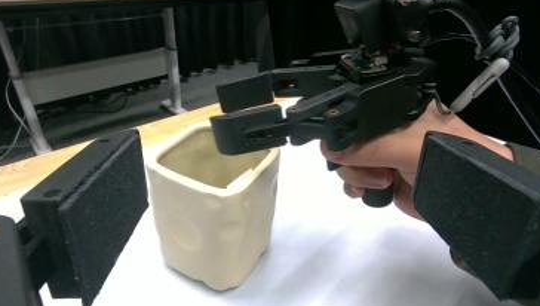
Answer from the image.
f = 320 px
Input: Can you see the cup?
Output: Yes
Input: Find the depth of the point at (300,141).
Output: It's roughly 7.5 in from the lens.
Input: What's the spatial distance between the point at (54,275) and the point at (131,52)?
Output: Somewhere around 90.0 in.
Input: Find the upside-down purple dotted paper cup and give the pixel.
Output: I don't see an upside-down purple dotted paper cup.
